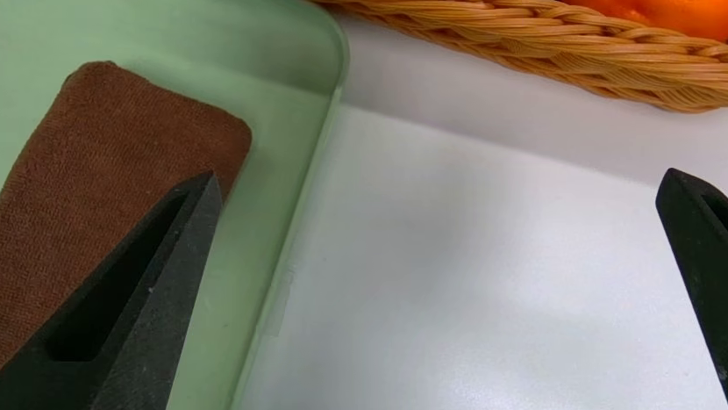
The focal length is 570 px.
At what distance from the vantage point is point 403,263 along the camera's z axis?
0.865 ft

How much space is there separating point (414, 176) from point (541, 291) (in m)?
0.080

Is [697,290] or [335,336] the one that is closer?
[697,290]

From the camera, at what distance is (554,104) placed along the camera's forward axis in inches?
11.04

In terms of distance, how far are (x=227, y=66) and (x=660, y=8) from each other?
0.196m

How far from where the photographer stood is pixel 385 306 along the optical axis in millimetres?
259

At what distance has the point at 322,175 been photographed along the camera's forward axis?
27.6cm

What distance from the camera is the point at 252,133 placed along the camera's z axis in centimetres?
27.9

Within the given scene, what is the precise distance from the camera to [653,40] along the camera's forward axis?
0.624 ft

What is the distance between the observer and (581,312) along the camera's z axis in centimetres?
25.5

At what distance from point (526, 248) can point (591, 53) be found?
10.0 cm

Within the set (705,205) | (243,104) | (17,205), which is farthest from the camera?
(243,104)

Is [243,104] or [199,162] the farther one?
[243,104]

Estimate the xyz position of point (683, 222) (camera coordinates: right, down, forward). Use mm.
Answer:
(58, 3, 101)

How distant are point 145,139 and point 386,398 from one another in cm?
14.7

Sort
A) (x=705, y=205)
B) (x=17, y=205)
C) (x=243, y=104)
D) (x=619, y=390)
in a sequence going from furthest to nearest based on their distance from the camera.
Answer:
(x=243, y=104), (x=619, y=390), (x=17, y=205), (x=705, y=205)

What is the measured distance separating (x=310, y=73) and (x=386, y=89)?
3.9cm

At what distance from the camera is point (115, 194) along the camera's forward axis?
219 mm

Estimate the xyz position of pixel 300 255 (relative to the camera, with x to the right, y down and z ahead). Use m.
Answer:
(-0.029, 0.024, 0.266)

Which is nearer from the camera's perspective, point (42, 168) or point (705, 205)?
point (705, 205)

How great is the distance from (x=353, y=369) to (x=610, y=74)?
173 millimetres

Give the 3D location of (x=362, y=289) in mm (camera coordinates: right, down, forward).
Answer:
(0, 39, 261)

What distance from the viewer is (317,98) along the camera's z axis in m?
0.283
